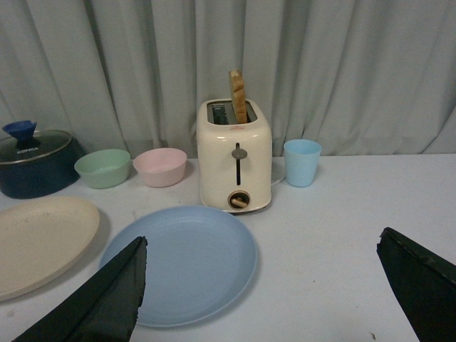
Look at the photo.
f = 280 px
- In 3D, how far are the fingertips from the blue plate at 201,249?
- Straight-line range from the fingertips to the blue plate: 14.4 inches.
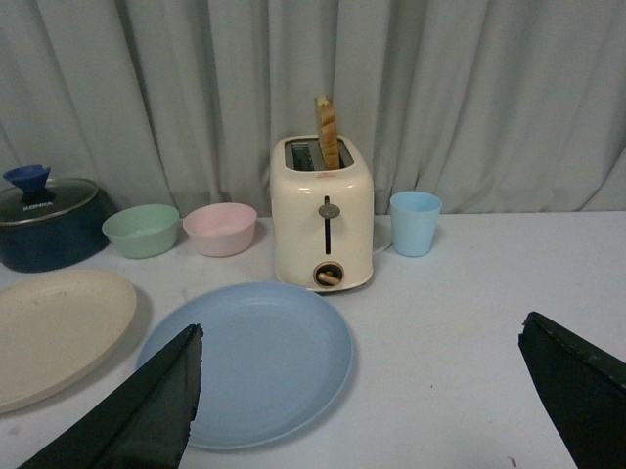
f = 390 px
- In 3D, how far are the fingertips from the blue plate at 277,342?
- Straight-line range from the fingertips to the blue plate: 14.4 inches.
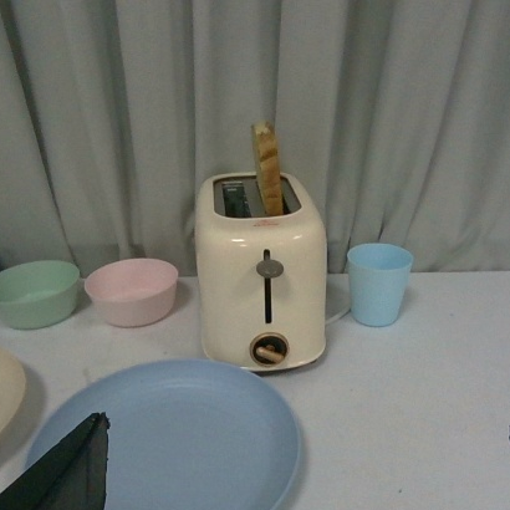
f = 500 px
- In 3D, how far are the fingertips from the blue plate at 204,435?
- Straight-line range from the fingertips to the blue plate at 204,435: 14.4 inches.
